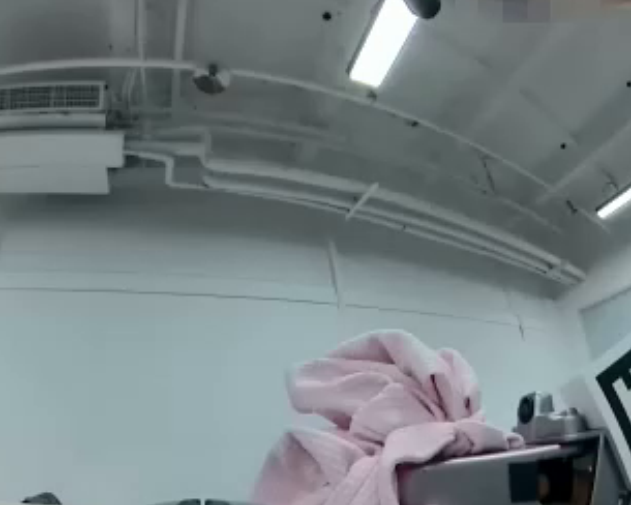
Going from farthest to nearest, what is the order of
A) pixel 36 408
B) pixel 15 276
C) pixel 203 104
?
1. pixel 203 104
2. pixel 15 276
3. pixel 36 408

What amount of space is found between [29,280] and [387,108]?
2682mm

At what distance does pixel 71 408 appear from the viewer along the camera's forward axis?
1.27 metres

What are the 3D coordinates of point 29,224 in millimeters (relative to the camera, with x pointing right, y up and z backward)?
(-2091, 372, -1780)

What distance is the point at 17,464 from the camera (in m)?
0.92

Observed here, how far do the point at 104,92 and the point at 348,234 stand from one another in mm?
2258

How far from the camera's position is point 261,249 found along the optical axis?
8.329 feet

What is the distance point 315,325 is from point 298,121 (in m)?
1.78

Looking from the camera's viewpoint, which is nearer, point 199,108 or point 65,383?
point 65,383

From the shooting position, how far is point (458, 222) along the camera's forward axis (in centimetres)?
293.8

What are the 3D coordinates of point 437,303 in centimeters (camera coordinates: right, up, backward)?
(121.2, -45.0, -317.7)

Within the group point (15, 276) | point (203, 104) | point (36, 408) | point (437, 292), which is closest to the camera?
point (36, 408)

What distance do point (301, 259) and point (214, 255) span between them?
0.72 m

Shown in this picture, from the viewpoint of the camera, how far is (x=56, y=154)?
1615 mm

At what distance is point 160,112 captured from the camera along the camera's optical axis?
203.2 centimetres

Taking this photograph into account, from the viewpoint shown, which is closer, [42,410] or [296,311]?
[42,410]

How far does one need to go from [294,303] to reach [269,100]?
1.70 metres

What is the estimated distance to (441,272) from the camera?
3.47 m

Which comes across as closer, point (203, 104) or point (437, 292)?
point (203, 104)

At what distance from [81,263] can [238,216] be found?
132.4 centimetres

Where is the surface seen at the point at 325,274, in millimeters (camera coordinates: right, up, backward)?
(88, -177, -2694)

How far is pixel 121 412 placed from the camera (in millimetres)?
1401

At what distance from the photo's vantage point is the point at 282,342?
2.17 m
